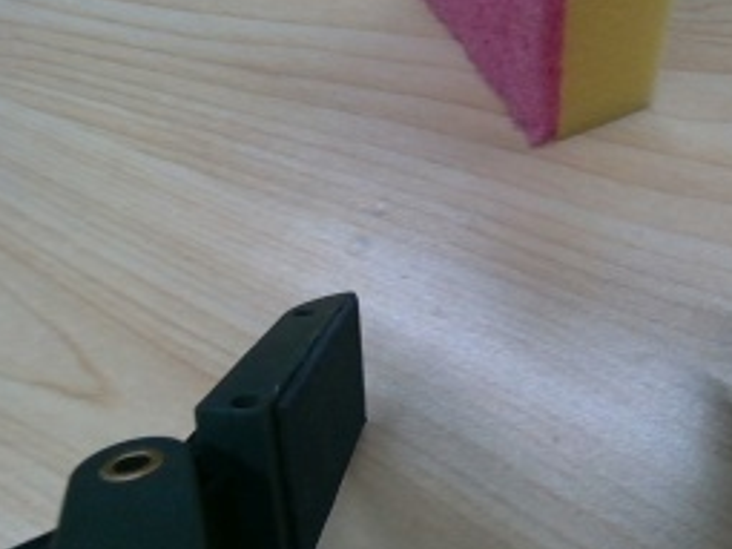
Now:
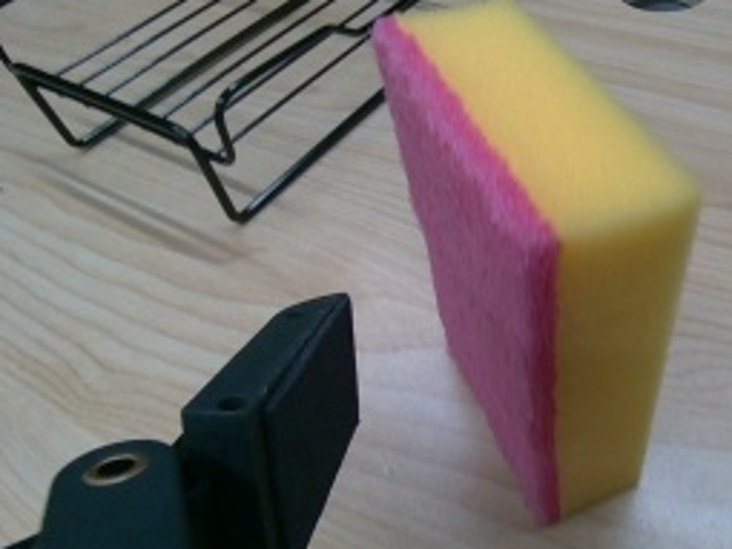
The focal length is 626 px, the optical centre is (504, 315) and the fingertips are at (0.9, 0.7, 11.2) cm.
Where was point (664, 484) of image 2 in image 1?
[681, 106]
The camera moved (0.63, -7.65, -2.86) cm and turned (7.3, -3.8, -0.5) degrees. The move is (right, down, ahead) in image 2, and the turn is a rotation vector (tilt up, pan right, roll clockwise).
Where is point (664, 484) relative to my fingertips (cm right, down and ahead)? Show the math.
Same point in image 1: (681, 106)
Lens distortion: small
With the camera's turn undone = (681, 106) rotated by (-7.3, 3.8, 0.5) degrees = (721, 190)
Parallax in y = 190 − 484 = -294 px
Pixels from centre = 190 − 315 = -125 px
Depth = (focal length × move down − pixels from centre × move ahead) ÷ parallax = (626 × (-7.65) − (-125) × (-2.86)) ÷ (-294) = (-4788.9 − 357.5) ÷ (-294) = -5146.4 ÷ (-294) = 17.5 cm
Right of the camera = (x − centre x) × depth ÷ focal length = (664 − 504) × 17.5 ÷ 626 = 4.5 cm
Down from the camera = (y − centre y) × depth ÷ focal length = (484 − 315) × 17.5 ÷ 626 = 4.7 cm
From the fingertips = (right, down, depth) − fingertips = (4.5, 4.7, 17.5) − (0.9, 0.7, 11.2) = (3.6, 4.0, 6.3) cm
Would the fingertips close on that exact spot? no
